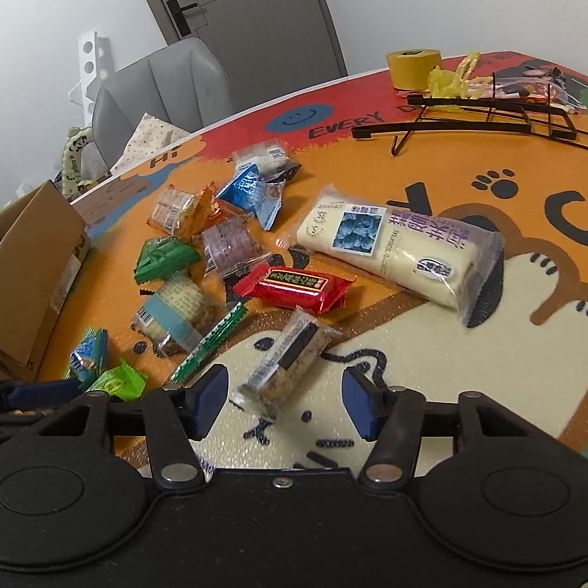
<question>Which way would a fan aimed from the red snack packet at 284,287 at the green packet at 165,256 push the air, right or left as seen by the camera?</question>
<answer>Left</answer>
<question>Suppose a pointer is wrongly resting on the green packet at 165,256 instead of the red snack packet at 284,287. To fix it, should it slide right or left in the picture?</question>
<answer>Right</answer>
